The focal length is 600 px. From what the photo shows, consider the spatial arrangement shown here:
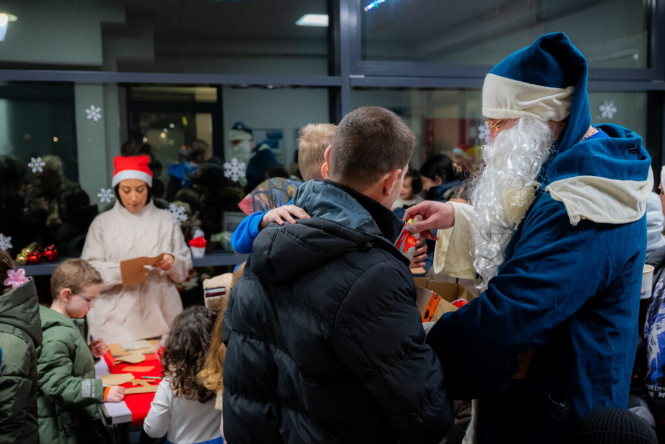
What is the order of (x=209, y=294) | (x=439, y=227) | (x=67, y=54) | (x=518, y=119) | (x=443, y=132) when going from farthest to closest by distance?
(x=443, y=132) > (x=67, y=54) > (x=209, y=294) > (x=439, y=227) > (x=518, y=119)

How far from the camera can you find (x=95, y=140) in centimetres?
474

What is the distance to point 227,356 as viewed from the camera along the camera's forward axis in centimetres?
179

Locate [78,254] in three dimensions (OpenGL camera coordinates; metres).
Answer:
(-2.01, -0.26, -4.78)

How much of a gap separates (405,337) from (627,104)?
17.3 ft

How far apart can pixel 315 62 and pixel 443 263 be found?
10.6ft

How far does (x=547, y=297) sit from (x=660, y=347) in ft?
3.72

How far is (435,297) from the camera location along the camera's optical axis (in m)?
1.88

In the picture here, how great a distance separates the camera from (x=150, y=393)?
339 centimetres

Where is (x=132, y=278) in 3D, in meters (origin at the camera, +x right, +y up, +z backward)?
(-1.45, -0.41, -4.36)

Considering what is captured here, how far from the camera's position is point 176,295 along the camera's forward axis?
4660 mm

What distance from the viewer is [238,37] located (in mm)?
5055

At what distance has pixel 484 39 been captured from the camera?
5602 millimetres

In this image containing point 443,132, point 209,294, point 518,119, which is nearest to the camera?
point 518,119

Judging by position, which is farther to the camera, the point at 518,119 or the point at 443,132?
the point at 443,132

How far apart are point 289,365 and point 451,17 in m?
4.64

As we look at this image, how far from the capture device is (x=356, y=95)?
523cm

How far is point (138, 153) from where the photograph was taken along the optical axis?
15.8 feet

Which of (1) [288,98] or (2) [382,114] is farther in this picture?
(1) [288,98]

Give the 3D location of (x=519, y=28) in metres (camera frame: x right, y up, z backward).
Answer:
(1.77, 1.82, -5.67)

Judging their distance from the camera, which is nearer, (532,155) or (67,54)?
(532,155)

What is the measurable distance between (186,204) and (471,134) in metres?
2.66

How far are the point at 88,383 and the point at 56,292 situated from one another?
0.70 m
